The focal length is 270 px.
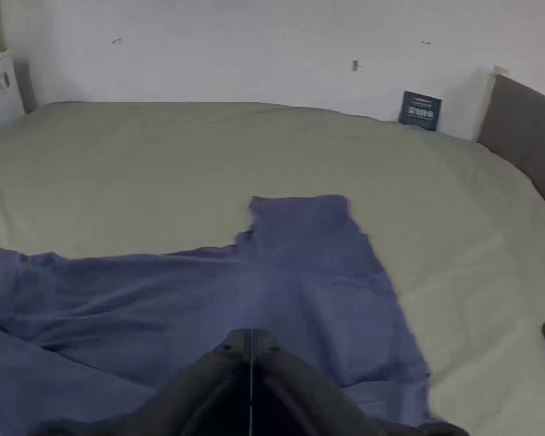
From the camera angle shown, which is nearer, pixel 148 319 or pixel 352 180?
pixel 148 319

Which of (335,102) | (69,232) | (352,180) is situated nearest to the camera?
(69,232)

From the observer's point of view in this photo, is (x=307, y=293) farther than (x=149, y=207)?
No

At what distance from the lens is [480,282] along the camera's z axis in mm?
366

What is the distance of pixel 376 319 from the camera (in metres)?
0.316

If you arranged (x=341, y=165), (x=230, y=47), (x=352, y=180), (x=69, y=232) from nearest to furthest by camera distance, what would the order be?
1. (x=69, y=232)
2. (x=352, y=180)
3. (x=341, y=165)
4. (x=230, y=47)

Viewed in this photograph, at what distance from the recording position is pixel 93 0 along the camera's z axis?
748mm

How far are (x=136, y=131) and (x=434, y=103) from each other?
3.677 ft

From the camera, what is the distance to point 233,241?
404 millimetres

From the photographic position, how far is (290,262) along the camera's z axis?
1.232 ft

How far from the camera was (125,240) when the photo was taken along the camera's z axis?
0.381m

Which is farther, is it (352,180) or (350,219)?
(352,180)

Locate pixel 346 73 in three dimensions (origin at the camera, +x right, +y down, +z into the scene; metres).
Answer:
(0.290, -0.550, 0.935)

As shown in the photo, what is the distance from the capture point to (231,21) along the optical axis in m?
0.837

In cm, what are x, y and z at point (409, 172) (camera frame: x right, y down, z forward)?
(34.1, -11.1, 62.3)

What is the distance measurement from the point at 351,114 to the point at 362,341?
0.871 m

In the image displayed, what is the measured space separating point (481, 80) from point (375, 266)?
1091 mm

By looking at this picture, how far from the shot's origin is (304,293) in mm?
340

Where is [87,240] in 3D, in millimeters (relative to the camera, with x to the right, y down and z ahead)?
(-293, 38, 370)

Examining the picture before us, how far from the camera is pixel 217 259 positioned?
14.29 inches

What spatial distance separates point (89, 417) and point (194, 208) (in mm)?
352

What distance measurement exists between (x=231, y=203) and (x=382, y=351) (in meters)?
0.333

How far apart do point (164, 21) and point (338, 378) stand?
3.944 feet
